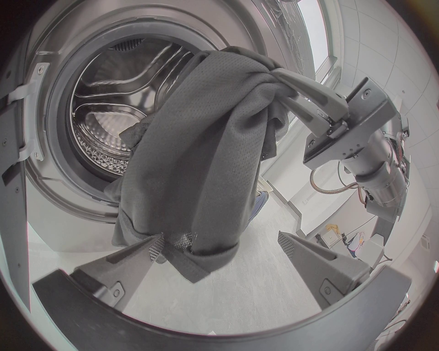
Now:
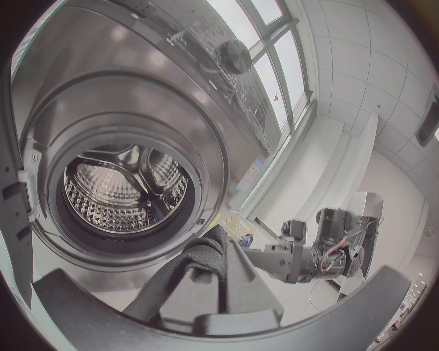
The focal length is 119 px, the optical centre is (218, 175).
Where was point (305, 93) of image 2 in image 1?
[328, 58]
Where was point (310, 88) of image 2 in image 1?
[335, 54]
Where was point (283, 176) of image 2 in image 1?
[298, 141]
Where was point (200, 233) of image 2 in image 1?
hidden
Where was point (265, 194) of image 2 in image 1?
[278, 158]
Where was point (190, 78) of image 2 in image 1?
out of view
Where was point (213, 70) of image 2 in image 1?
out of view
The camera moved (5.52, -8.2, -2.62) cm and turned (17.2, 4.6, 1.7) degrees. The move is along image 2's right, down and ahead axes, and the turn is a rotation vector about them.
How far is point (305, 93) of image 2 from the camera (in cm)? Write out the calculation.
Same point in image 1: (328, 58)
Lens distortion: too large to triangulate
Depth ≈ 172.0 cm
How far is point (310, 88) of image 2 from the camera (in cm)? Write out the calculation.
Same point in image 1: (335, 54)
Lens distortion: too large to triangulate
Depth ≈ 161.4 cm
